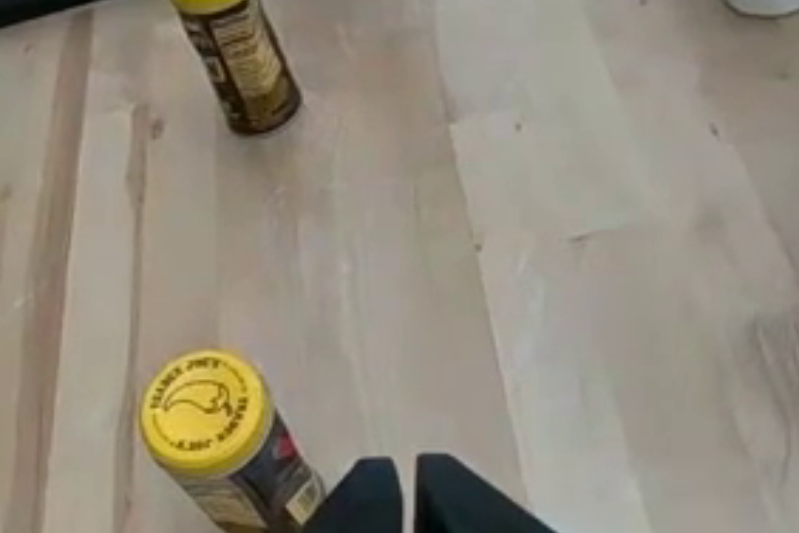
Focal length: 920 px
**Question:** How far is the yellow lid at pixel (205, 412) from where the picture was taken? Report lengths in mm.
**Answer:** 339

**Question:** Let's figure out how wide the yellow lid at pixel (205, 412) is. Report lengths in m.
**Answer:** 0.048

